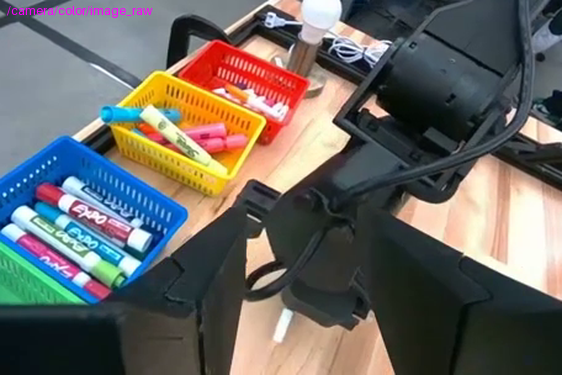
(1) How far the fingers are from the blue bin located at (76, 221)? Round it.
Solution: Approximately 13 inches.
